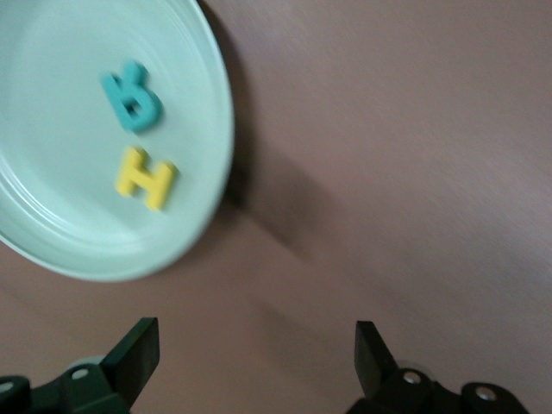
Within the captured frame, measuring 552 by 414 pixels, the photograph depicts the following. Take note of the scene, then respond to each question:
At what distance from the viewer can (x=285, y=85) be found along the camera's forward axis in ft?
0.60

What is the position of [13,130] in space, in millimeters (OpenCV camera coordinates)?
(-174, -52, 217)

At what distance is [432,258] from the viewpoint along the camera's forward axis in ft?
0.65

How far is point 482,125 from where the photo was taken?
0.566 feet

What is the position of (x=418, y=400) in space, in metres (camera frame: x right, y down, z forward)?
(0.040, 0.054, 0.094)

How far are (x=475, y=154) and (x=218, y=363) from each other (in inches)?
8.72

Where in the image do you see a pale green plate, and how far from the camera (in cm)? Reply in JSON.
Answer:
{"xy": [211, 129], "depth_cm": 18.7}

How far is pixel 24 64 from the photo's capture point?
203 mm

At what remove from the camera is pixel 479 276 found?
0.645 feet

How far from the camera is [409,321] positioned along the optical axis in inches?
8.39

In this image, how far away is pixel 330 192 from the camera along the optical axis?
0.20 metres

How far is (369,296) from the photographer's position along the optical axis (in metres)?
0.21

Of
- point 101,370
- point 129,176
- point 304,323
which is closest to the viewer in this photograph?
point 101,370

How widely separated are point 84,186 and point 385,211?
193mm

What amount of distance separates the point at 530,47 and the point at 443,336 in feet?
0.55

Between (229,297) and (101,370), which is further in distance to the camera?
(229,297)

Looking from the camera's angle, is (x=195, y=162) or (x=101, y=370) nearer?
(x=101, y=370)

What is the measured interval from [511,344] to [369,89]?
17.9 cm
